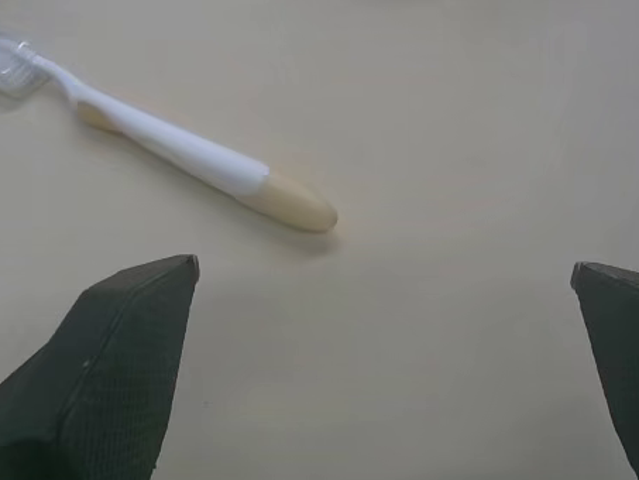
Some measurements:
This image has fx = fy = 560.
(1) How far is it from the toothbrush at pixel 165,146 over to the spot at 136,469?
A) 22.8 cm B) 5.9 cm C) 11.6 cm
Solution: C) 11.6 cm
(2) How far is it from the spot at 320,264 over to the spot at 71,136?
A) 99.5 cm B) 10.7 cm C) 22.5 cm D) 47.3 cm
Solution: B) 10.7 cm
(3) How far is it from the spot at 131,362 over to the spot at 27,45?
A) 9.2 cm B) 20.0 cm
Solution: B) 20.0 cm
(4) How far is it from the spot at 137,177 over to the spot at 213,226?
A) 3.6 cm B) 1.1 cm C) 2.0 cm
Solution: A) 3.6 cm
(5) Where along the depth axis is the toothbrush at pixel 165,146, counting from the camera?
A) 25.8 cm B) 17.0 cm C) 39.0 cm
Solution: B) 17.0 cm
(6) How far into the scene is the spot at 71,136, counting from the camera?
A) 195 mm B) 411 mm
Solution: A) 195 mm
